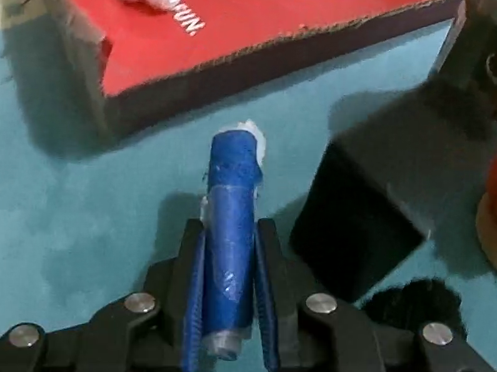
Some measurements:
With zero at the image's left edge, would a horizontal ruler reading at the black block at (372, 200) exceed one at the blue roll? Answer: Yes.
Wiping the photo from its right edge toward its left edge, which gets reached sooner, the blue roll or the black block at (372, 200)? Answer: The black block.
